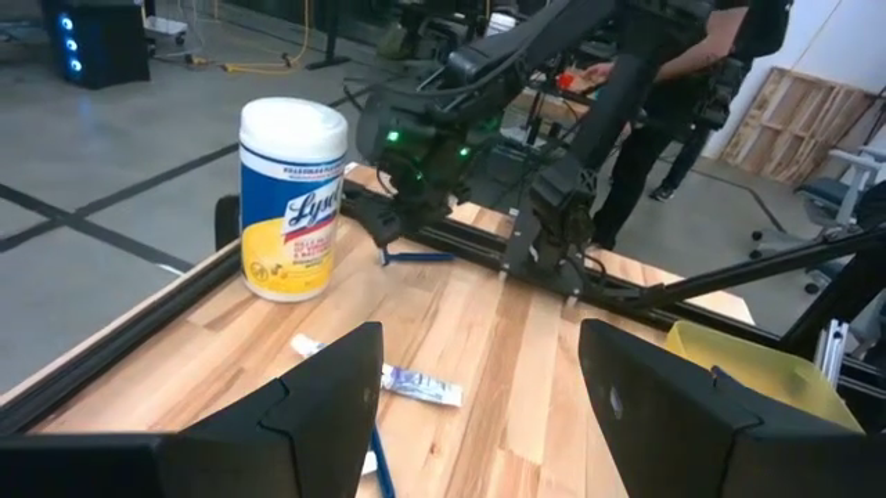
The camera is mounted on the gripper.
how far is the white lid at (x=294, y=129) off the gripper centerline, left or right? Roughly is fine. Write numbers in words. Left by sixteen centimetres.
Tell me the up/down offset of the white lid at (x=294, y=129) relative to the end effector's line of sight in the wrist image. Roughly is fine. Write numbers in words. Up by two centimetres.
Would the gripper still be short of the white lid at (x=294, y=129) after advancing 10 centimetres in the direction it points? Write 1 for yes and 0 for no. 1
